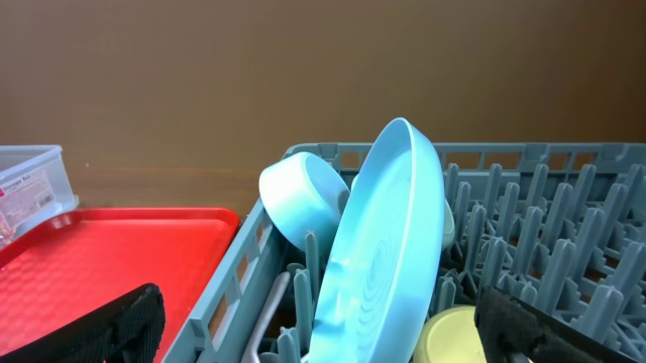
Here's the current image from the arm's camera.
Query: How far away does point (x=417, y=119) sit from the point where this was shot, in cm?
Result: ~58.7 cm
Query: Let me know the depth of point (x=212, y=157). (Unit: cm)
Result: ~66.9 cm
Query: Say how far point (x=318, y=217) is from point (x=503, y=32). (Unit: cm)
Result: ~44.5 cm
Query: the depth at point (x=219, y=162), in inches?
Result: ~26.4 in
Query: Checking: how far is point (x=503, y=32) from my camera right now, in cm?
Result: ~51.6 cm
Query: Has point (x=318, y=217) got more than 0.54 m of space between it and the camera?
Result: no
